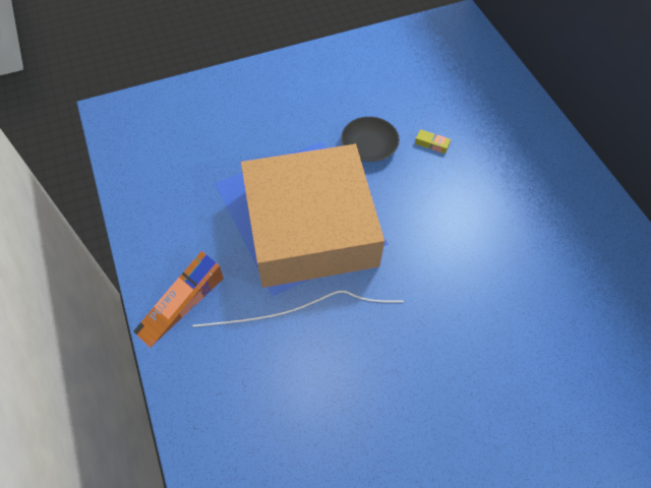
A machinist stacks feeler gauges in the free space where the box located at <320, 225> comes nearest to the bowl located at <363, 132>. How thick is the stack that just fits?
21 millimetres.
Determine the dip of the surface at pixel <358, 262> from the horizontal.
90°.
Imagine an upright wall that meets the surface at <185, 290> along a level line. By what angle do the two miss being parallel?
74°.
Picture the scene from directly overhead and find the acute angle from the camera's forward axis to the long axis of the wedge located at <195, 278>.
40°.
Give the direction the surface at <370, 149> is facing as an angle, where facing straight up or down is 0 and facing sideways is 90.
0°.
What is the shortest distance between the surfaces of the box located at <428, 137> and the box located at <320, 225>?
145 millimetres.
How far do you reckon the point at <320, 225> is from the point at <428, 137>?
334 millimetres.
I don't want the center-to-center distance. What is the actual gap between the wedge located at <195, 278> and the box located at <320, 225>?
62 millimetres.
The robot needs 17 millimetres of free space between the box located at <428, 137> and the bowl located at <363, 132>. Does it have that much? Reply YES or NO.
YES.
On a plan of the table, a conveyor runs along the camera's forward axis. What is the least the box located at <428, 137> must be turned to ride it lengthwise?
67°.
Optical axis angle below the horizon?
60°.
